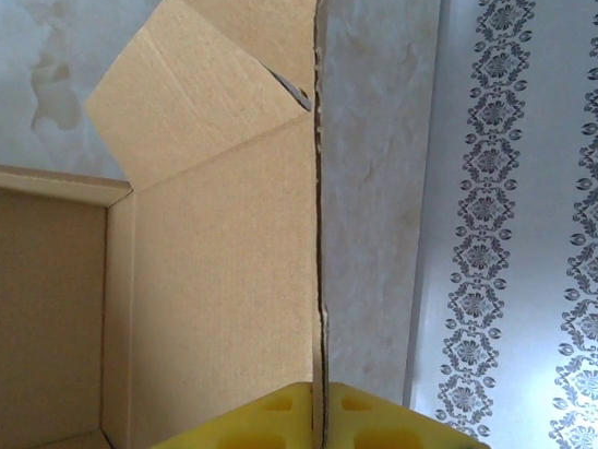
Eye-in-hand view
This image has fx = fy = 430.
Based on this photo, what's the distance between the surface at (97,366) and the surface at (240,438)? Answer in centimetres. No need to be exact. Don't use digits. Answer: Twenty-two centimetres.
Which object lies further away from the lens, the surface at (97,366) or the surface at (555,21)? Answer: The surface at (555,21).
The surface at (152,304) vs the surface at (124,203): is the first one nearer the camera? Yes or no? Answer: Yes.
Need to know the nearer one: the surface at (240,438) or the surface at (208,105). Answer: The surface at (240,438).
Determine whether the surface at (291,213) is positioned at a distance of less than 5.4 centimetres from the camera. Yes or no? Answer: No.
